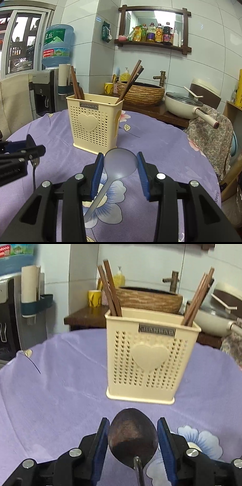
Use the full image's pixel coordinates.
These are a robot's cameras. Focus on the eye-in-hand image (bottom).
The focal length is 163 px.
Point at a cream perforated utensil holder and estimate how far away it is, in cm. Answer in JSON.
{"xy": [149, 357], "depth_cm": 24.7}
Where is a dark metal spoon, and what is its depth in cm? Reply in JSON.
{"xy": [132, 438], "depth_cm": 10.1}
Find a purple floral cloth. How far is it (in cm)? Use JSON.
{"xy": [48, 410], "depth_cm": 25.9}
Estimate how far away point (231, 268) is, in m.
0.789
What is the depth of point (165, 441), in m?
0.094
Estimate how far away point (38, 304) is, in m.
0.571
